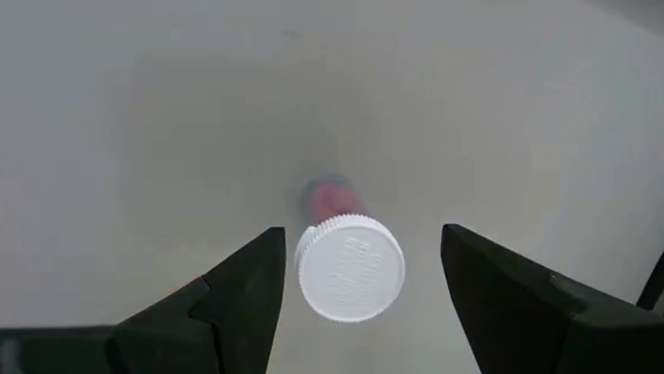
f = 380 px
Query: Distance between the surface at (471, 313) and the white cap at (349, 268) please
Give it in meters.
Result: Approx. 0.031 m.
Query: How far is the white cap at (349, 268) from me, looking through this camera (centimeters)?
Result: Approx. 9.6 cm.
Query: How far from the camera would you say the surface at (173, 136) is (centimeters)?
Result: Approx. 14.6 cm.
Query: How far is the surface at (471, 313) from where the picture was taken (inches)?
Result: Approx. 3.5 in.
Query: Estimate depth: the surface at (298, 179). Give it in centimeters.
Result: Approx. 15.3 cm.
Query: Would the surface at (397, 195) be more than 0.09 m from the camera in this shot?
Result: Yes.
